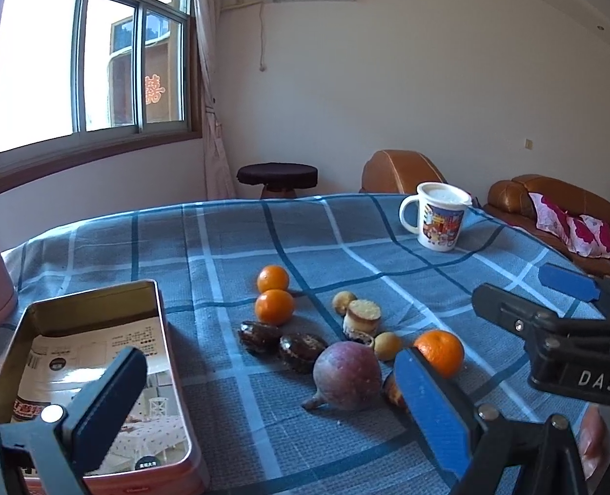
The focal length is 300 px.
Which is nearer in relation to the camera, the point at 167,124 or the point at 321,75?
the point at 167,124

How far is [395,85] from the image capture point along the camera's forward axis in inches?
85.28

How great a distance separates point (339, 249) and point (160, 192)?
66.80 inches

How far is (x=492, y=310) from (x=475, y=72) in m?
2.848

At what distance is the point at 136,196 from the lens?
153.3 centimetres

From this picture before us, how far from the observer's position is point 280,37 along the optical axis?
211.2cm

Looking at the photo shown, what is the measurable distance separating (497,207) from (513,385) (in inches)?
100.62

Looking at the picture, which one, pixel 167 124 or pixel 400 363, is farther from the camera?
pixel 167 124

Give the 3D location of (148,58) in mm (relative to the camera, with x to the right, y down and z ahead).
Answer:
(-1020, -1338, 1541)

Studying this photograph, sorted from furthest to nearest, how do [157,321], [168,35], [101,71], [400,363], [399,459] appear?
[168,35] → [101,71] → [157,321] → [399,459] → [400,363]

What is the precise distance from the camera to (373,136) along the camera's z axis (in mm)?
2371

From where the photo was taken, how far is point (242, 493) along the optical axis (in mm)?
130

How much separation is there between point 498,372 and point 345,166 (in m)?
2.427

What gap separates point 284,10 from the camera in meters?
1.994

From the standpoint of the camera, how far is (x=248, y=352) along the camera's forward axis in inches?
9.84

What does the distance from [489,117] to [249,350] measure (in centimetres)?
286.2

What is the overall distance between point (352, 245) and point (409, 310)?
0.603ft

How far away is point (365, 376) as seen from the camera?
0.594ft

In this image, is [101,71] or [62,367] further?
[101,71]

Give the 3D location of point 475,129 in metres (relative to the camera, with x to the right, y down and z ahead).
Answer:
(1.537, -1.055, 2.196)

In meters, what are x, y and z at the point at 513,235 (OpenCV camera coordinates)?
(0.380, -0.028, 0.444)

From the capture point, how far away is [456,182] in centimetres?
240.7

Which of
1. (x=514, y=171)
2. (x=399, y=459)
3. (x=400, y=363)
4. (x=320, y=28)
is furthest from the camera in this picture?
(x=514, y=171)
